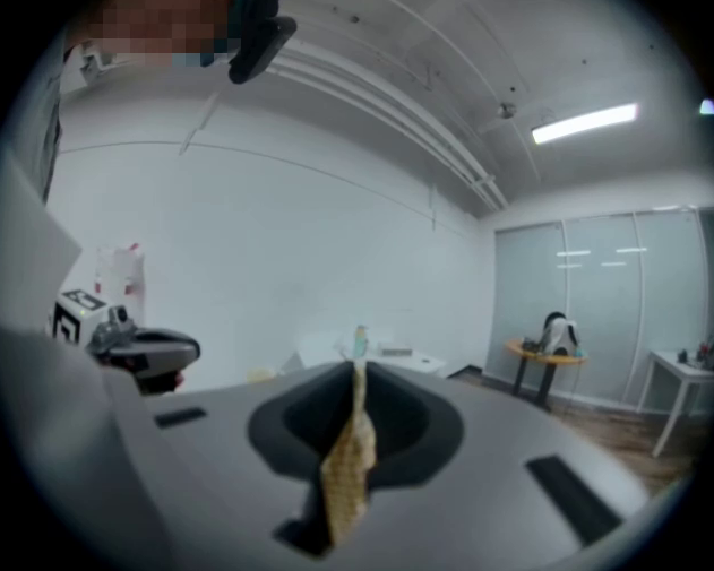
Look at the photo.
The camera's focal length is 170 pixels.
Input: For this image, determine the depth of pixel (416, 365).
A. 1561 mm B. 737 mm C. 1073 mm
Output: C
Input: how far between pixel (416, 365) and pixel (437, 305)
A. 1093 mm B. 571 mm
Output: A
Input: How far would I have to move to get from pixel (326, 122) to pixel (300, 219) in a straight line?
A. 329 mm B. 181 mm C. 1084 mm D. 597 mm
Output: C
Input: Of pixel (326, 122) and pixel (437, 305), which one is farther from the camera?
A. pixel (326, 122) B. pixel (437, 305)
Output: B
